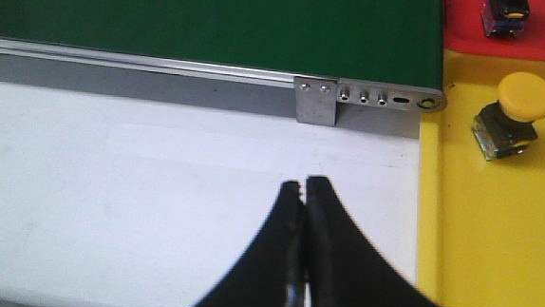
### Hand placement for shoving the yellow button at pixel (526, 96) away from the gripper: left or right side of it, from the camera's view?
left

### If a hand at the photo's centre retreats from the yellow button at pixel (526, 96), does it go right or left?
left

